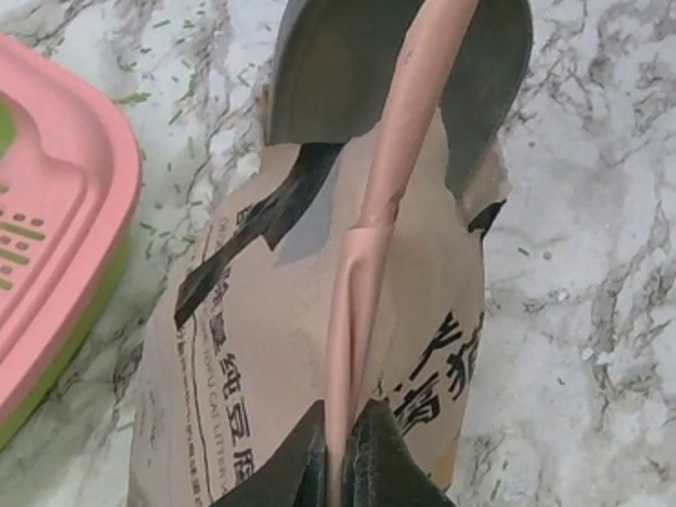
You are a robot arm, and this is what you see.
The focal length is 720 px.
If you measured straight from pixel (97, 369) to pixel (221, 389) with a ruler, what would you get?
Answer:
235 millimetres
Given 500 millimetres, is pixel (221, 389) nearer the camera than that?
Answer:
yep
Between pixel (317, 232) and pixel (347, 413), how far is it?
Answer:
62 millimetres
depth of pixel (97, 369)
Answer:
399 millimetres
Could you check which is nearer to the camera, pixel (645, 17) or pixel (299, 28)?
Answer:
pixel (299, 28)
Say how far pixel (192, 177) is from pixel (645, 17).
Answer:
344 millimetres
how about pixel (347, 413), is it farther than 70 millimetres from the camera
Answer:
yep
